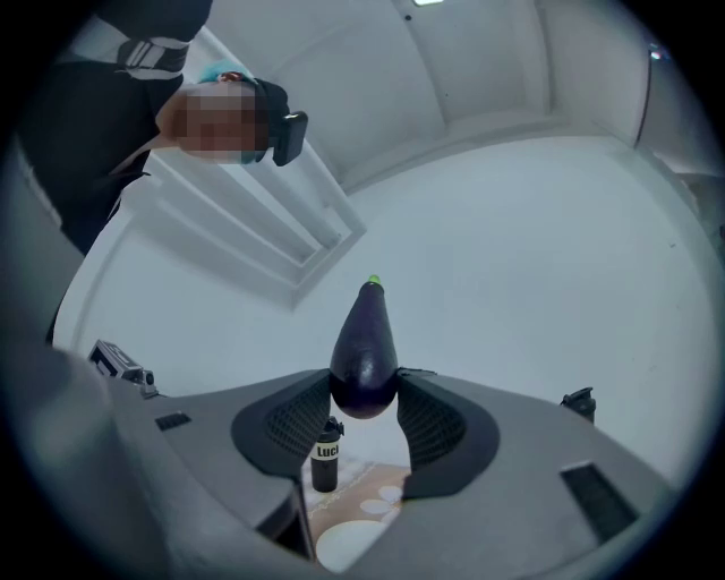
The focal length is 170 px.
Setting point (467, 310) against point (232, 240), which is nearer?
point (467, 310)

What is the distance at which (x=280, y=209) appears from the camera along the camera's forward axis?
2.954 feet

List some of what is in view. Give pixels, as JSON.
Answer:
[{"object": "eggplant", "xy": [363, 351]}]

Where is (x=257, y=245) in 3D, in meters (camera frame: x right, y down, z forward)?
(-0.655, -0.259, 0.916)

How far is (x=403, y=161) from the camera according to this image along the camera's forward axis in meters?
1.344

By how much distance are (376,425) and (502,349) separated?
51.2cm

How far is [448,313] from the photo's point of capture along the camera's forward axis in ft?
1.924

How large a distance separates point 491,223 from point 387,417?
89.4 cm

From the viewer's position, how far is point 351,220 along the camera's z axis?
0.892 m

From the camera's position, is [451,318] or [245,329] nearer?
[451,318]

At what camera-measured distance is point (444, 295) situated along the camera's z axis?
2.033 ft

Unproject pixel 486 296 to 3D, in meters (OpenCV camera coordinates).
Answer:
(0.435, 0.030, 0.541)

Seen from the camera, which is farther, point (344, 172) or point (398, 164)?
point (344, 172)

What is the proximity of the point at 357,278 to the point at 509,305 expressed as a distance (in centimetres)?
66.7

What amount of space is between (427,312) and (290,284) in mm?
844

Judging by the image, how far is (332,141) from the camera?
55.92 inches

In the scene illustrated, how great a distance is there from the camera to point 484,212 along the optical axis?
66.5 centimetres

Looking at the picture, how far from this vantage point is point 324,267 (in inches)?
40.46
